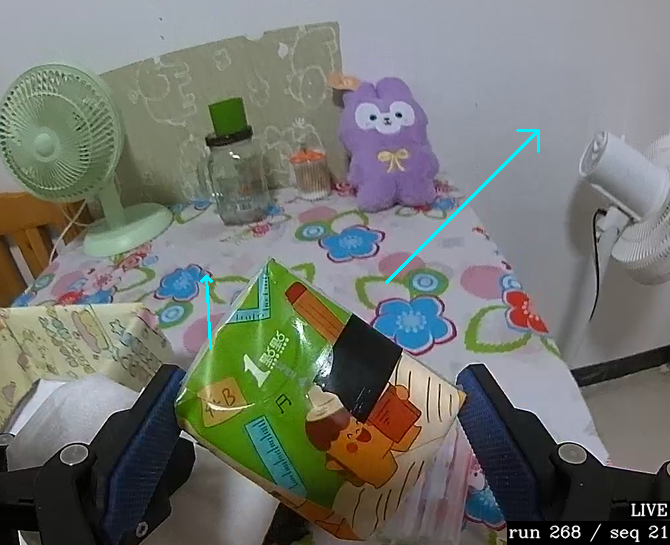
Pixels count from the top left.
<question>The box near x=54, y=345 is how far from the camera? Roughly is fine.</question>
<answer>The distance from the camera to the box near x=54, y=345 is 30 cm.</answer>
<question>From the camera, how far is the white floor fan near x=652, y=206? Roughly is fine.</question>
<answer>In this image, the depth of the white floor fan near x=652, y=206 is roughly 53 cm.</answer>
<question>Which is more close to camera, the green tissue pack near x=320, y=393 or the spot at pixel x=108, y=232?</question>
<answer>Of the green tissue pack near x=320, y=393 and the spot at pixel x=108, y=232, the shallower in depth is the green tissue pack near x=320, y=393.</answer>
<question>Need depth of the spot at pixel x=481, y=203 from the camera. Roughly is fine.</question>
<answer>The spot at pixel x=481, y=203 lies at roughly 74 cm from the camera.</answer>
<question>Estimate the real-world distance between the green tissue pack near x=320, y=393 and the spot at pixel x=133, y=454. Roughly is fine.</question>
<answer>As the crow flies, the green tissue pack near x=320, y=393 to the spot at pixel x=133, y=454 is 5 cm.</answer>
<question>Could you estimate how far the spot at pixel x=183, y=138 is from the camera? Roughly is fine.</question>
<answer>The spot at pixel x=183, y=138 is at a depth of 68 cm.</answer>
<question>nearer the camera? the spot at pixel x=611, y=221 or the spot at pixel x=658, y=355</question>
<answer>Between the spot at pixel x=611, y=221 and the spot at pixel x=658, y=355, the one that comes first in depth is the spot at pixel x=611, y=221.</answer>
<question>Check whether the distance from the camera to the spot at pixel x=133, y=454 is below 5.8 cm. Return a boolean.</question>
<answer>False</answer>
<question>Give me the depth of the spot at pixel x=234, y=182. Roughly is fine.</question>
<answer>The distance from the camera to the spot at pixel x=234, y=182 is 57 cm.</answer>
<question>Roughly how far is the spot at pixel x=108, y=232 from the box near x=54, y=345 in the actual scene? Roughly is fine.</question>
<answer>distance from the spot at pixel x=108, y=232 to the box near x=54, y=345 is roughly 36 cm</answer>
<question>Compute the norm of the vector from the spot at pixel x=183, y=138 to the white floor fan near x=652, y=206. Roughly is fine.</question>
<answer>The direct distance between the spot at pixel x=183, y=138 and the white floor fan near x=652, y=206 works out to 83 cm.</answer>
